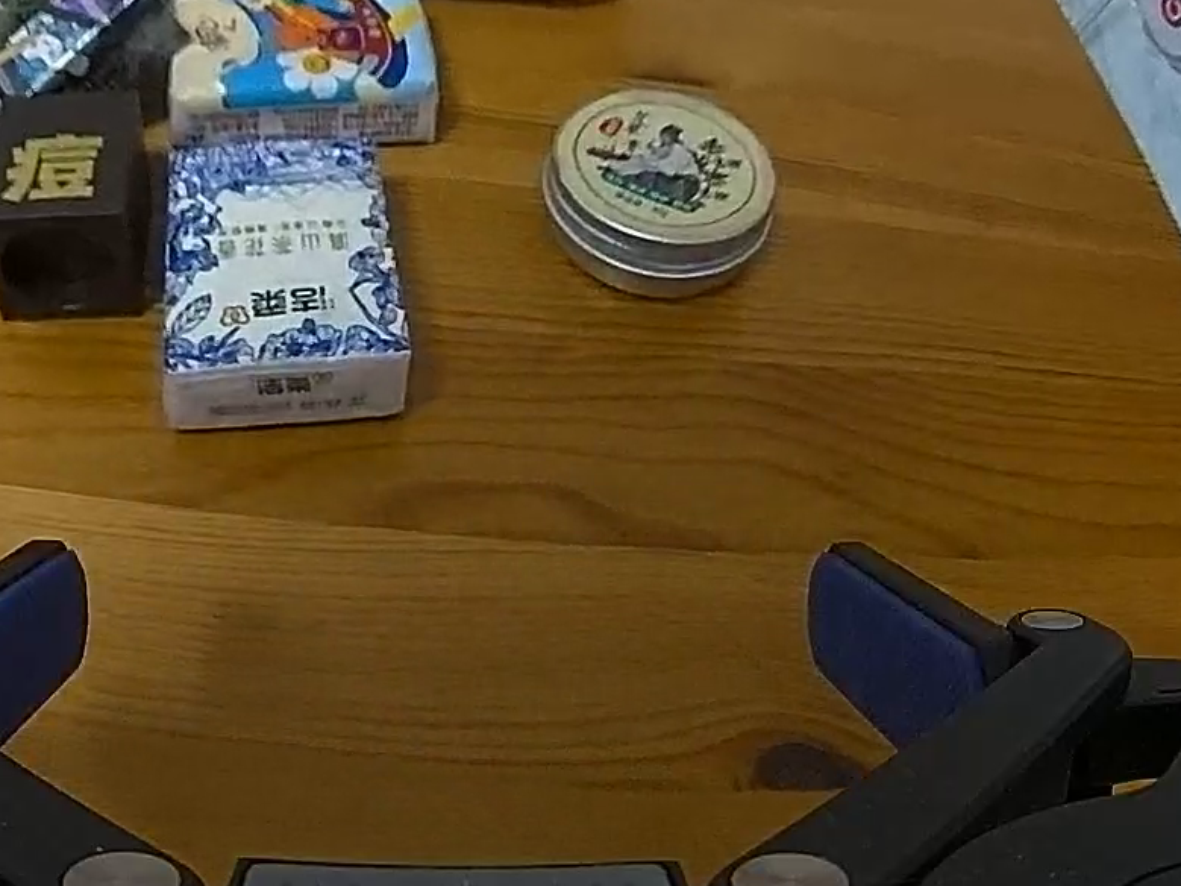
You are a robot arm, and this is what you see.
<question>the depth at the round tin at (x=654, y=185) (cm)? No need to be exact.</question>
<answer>25</answer>
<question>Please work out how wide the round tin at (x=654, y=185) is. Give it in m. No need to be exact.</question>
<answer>0.05</answer>
